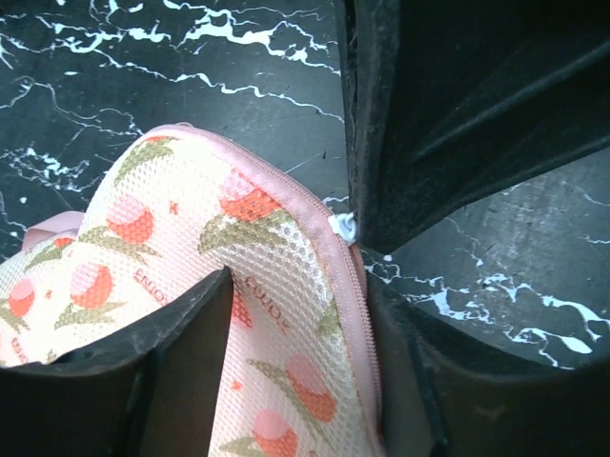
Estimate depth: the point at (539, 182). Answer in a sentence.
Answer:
The estimated depth of the point at (539, 182) from the camera is 23.1cm.
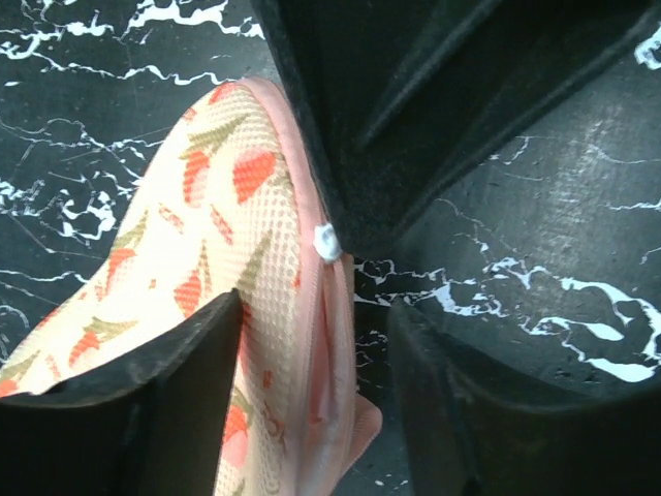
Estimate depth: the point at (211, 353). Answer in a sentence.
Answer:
The estimated depth of the point at (211, 353) from the camera is 12.0cm.
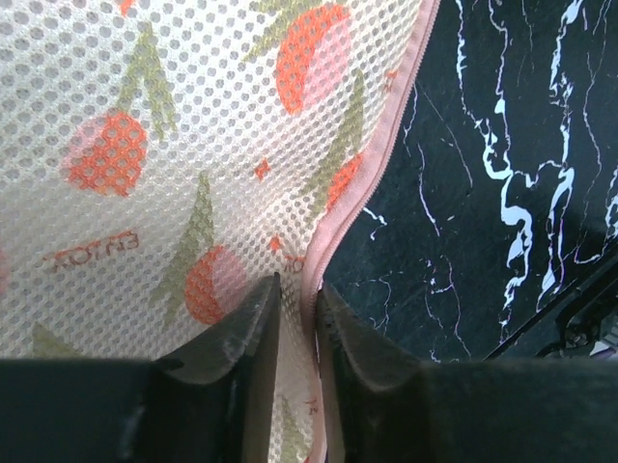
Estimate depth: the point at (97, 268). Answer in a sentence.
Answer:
The estimated depth of the point at (97, 268) from the camera is 11.3cm.
